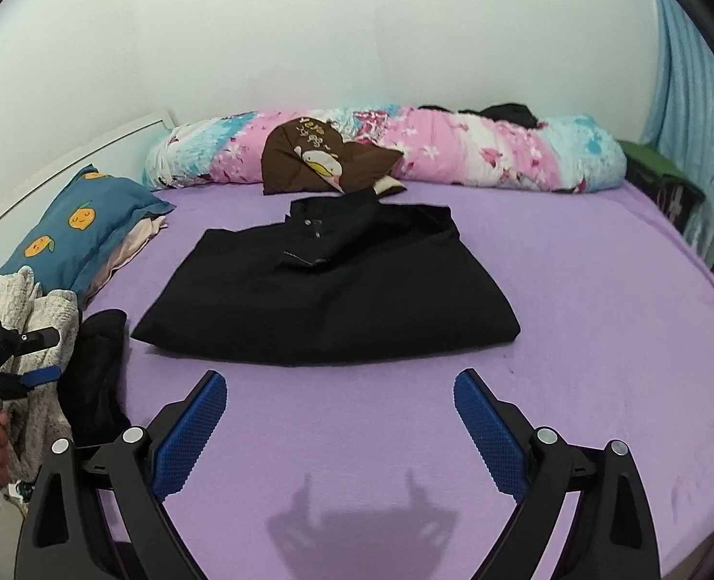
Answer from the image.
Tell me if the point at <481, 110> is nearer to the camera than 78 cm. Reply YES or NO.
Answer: NO
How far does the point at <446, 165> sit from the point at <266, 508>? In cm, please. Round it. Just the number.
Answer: 90
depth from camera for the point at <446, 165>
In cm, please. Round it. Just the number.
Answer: 81
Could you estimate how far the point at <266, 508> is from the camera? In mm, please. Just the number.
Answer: 240
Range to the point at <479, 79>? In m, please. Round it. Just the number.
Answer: 0.93
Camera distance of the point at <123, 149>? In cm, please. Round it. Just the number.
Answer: 87
